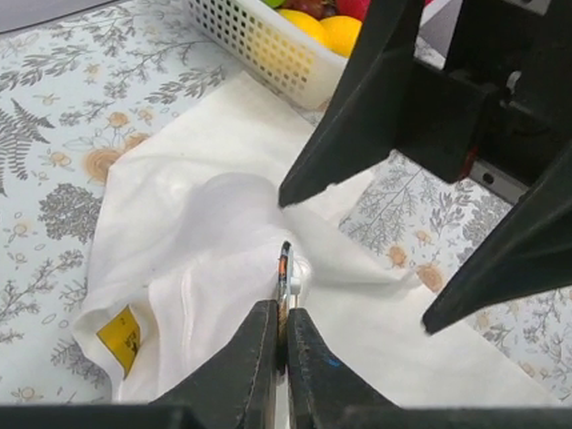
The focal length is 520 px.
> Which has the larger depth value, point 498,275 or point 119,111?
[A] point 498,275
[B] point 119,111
[B]
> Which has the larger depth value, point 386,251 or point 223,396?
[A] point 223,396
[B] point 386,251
[B]
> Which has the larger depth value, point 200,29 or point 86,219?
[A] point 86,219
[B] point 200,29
[B]
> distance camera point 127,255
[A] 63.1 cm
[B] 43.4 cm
[B]
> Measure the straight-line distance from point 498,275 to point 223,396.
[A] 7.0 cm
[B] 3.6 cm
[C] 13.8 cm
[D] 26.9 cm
[C]
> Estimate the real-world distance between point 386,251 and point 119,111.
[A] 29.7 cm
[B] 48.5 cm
[A]
